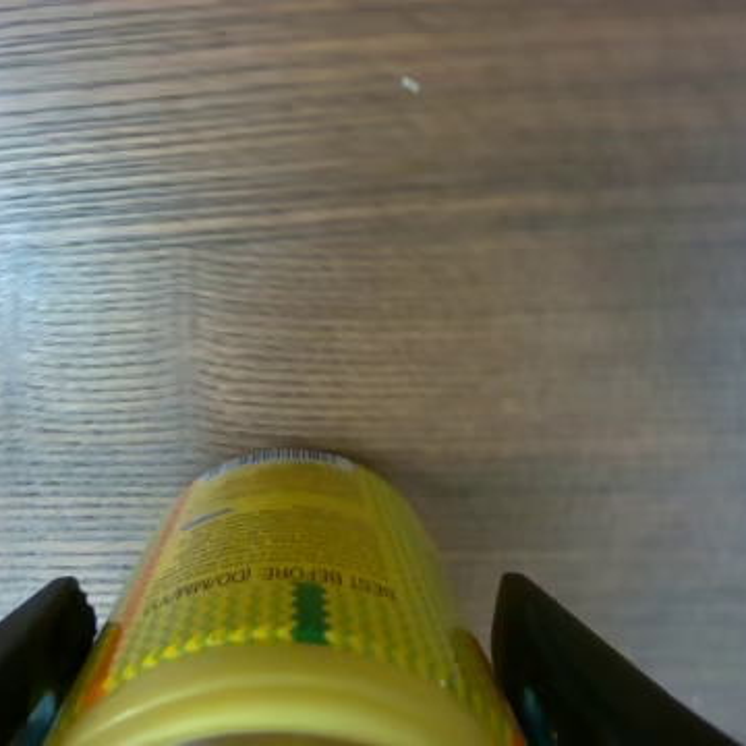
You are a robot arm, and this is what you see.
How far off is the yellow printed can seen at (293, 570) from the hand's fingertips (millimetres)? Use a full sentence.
The gap from the gripper tips to the yellow printed can seen at (293, 570) is around 18 mm.

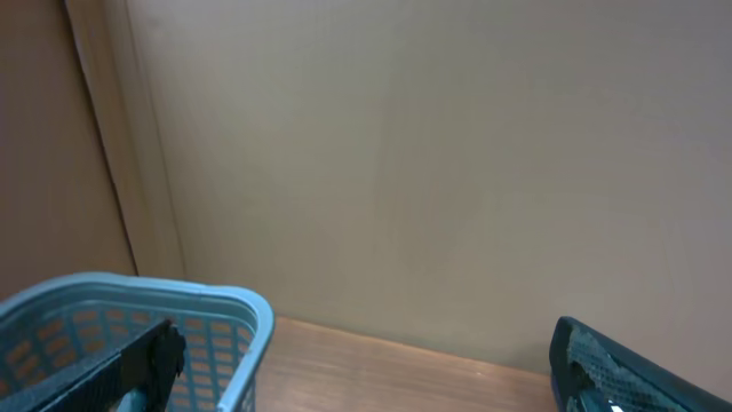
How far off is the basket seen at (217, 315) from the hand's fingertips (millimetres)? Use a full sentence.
The gap from the gripper tips to the basket seen at (217, 315) is around 402 mm.

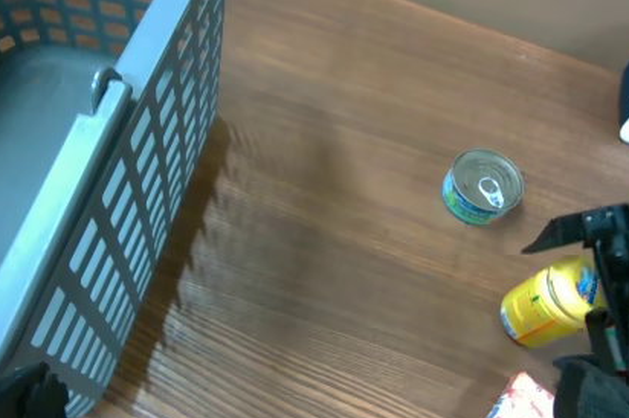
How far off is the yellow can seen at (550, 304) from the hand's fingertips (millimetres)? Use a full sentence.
The gap from the gripper tips to the yellow can seen at (550, 304) is around 356 mm.

